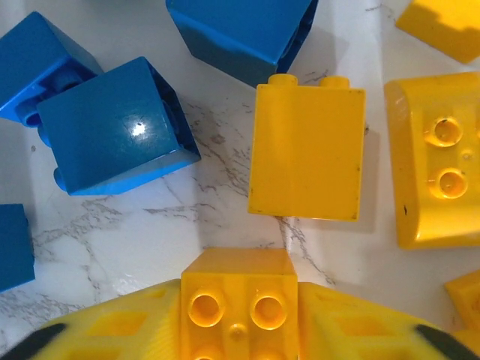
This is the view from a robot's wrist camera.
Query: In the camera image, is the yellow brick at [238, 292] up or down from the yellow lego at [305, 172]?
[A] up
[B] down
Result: [B]
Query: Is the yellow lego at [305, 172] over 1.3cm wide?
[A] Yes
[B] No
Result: [A]
